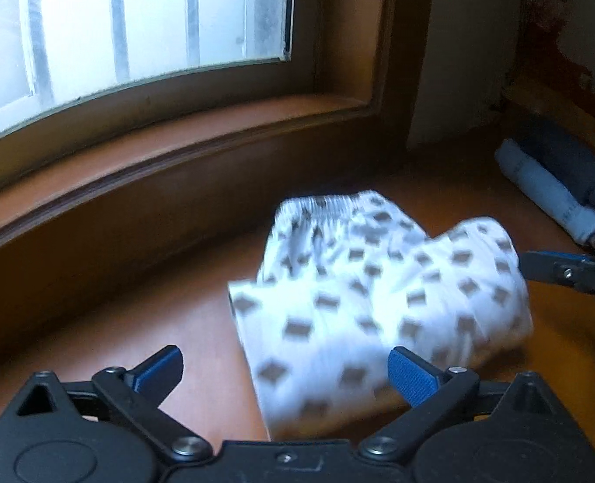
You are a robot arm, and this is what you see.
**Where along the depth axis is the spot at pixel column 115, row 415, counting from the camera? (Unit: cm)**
6.7cm

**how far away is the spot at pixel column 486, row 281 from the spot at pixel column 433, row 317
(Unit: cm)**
5.9cm

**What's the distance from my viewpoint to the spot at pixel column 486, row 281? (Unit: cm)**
19.7cm

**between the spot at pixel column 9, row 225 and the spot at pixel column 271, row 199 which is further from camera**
The spot at pixel column 271, row 199

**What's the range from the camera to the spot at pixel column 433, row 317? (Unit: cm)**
17.3cm

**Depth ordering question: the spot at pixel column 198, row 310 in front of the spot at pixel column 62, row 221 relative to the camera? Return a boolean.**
False

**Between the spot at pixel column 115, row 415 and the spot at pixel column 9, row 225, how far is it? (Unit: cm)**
20.0cm

